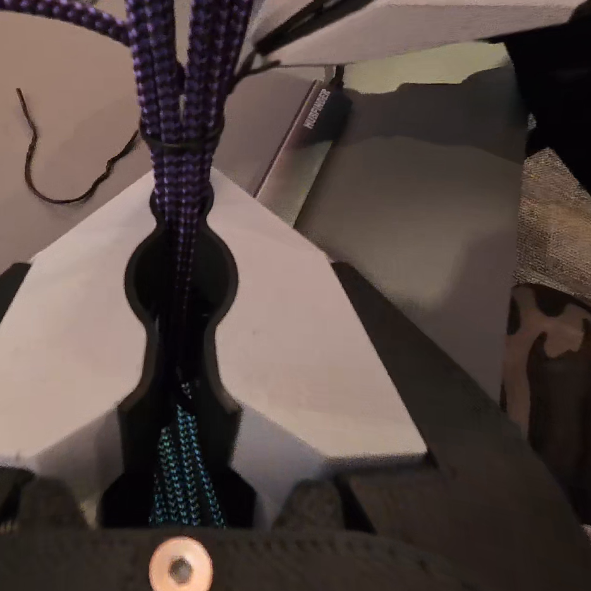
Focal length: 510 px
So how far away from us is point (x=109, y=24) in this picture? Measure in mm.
78 mm
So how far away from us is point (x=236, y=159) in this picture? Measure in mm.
222 mm
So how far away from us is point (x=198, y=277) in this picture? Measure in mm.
108 mm
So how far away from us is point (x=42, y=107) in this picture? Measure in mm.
187 mm
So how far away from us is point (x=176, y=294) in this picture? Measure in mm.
126 mm
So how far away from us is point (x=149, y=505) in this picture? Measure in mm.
182 mm
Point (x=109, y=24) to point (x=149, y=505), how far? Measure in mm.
159 mm
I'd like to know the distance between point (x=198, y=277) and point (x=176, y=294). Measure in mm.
20 mm
